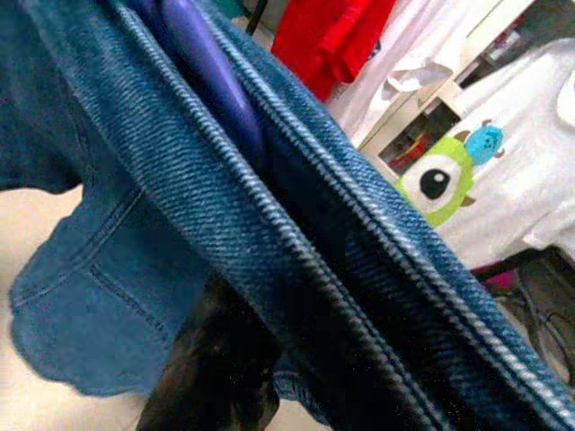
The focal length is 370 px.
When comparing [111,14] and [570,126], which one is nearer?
[111,14]

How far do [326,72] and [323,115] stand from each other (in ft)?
2.192

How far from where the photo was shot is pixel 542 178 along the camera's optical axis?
662mm

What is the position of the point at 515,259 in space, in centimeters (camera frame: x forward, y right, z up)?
(75.0, 47.6, -10.3)

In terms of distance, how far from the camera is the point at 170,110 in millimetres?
61

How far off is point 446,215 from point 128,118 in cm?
82.4

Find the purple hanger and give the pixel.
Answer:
[211,84]

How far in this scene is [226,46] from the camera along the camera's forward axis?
0.209 ft

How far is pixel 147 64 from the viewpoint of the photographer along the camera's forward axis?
0.206 ft

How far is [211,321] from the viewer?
0.212ft

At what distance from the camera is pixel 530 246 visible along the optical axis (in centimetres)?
68.1

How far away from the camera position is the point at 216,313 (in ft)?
0.215

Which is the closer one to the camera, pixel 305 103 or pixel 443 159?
pixel 305 103

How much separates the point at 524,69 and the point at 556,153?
7.16 inches

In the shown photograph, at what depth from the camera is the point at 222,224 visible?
2.31 inches

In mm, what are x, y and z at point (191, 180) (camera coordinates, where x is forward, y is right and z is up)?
(60, -16, 5)

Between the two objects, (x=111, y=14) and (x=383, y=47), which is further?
(x=383, y=47)

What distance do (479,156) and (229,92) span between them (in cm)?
80.9
